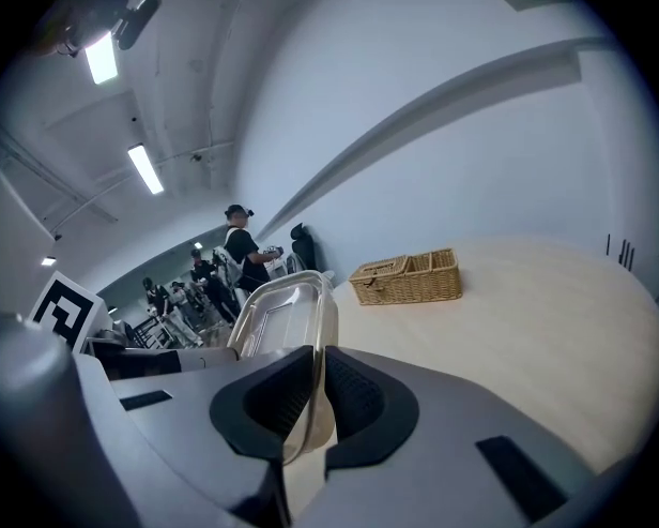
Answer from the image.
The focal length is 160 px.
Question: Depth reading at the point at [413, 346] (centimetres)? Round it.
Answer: Approximately 29cm

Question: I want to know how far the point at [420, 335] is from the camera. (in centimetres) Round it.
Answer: Approximately 30cm

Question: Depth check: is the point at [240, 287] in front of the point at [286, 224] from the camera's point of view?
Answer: Yep

